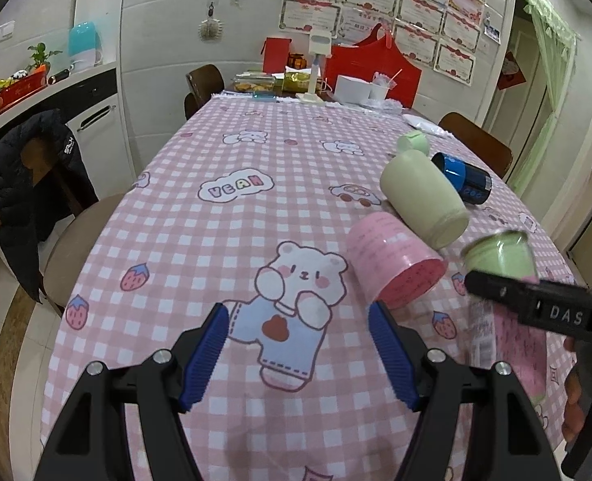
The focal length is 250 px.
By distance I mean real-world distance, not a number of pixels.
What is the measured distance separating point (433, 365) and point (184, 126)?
53.1 centimetres

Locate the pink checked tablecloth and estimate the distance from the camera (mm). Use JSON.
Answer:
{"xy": [214, 233], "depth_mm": 241}

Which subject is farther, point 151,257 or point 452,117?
point 452,117

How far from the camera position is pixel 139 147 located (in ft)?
3.960

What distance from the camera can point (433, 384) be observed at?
0.201 feet

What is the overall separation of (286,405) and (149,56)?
1457 millimetres

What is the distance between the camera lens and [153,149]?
1.234m

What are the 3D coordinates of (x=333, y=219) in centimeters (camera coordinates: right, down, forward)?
(4.2, -2.4, 28.1)

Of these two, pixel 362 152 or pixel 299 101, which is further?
pixel 299 101

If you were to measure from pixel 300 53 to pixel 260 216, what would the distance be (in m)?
1.105

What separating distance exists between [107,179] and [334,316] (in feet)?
4.541

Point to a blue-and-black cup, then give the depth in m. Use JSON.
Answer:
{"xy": [463, 177], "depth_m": 0.333}

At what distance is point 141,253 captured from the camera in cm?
20.7

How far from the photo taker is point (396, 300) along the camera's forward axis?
0.186 m

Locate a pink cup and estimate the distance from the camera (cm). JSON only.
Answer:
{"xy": [393, 266], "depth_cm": 16.8}

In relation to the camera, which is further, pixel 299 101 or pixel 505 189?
pixel 299 101

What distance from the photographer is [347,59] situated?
32.73 inches

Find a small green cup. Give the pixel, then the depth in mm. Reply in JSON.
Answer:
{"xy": [413, 139], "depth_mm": 414}

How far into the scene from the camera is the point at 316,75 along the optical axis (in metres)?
0.635

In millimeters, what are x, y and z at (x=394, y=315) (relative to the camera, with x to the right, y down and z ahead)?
(85, 65, 200)

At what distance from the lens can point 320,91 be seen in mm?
756

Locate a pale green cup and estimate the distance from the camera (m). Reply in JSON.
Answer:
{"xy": [421, 196], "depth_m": 0.246}
